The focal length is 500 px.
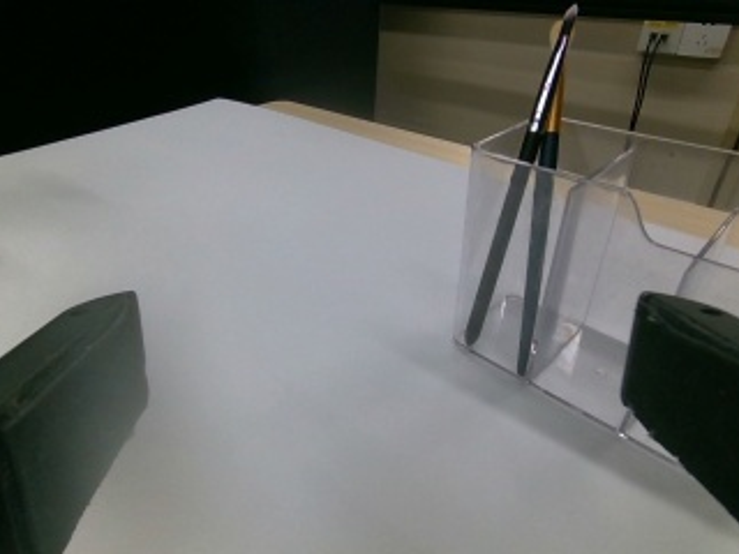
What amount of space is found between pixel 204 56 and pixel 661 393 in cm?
118.1

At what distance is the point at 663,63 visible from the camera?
124.9 centimetres

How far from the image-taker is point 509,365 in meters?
0.232

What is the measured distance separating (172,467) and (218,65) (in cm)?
108.7

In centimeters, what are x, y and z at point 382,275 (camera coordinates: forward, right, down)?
(30.4, 0.7, -0.1)

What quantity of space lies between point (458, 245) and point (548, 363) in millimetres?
132

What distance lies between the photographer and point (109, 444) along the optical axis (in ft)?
0.240

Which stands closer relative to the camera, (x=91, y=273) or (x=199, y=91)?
(x=91, y=273)

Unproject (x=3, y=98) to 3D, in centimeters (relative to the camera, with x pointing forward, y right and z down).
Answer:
(84.2, -64.7, -31.7)

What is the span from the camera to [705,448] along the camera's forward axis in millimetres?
75

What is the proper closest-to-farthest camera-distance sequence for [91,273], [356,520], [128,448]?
1. [356,520]
2. [128,448]
3. [91,273]

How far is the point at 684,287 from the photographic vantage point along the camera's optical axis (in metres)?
0.164

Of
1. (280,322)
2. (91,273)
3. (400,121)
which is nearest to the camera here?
(280,322)

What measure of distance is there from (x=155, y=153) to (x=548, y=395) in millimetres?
429

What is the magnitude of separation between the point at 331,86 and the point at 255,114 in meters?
0.792

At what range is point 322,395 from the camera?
0.223 metres

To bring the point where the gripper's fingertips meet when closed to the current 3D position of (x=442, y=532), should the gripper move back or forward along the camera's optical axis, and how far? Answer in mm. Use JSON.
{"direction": "forward", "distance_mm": 59}

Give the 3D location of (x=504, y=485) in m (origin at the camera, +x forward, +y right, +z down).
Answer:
(0.187, 0.049, 0.077)

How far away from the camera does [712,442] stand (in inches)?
2.90

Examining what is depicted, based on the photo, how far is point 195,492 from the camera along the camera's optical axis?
0.183m

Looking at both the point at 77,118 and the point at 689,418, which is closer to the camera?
the point at 689,418

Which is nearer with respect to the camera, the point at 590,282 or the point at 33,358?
the point at 33,358

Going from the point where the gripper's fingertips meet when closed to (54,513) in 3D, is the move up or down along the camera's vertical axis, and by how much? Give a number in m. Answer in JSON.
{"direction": "down", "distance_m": 0.023}

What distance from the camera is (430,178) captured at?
42.6 cm

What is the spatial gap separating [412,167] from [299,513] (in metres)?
0.329

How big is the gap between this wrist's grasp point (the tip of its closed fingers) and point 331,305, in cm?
16.8

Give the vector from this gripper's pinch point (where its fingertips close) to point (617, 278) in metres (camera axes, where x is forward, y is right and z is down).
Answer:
(0.066, 0.084, -0.006)
